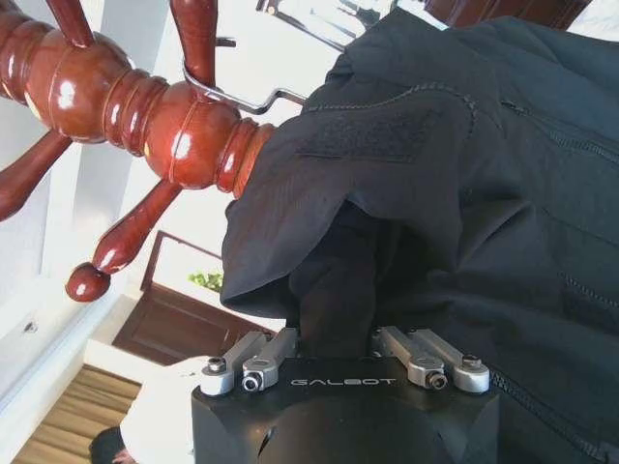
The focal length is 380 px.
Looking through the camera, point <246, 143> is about 30.1 centimetres away.
